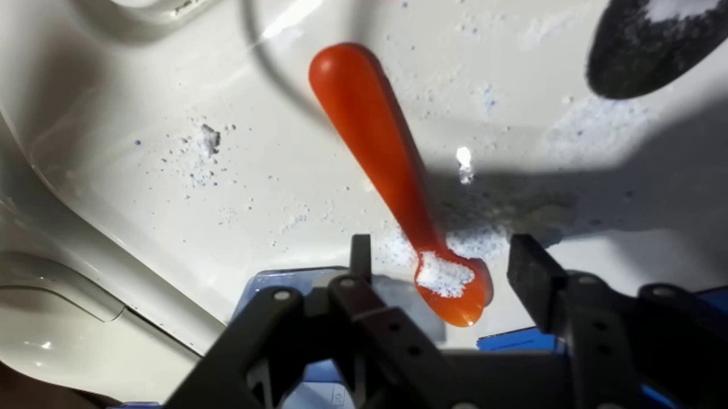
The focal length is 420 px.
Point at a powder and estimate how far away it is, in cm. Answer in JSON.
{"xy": [446, 276], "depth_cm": 21.4}
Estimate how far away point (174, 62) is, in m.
0.152
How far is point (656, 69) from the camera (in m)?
0.132
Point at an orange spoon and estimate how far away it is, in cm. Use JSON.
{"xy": [350, 84], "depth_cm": 14.4}
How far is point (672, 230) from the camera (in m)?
0.183
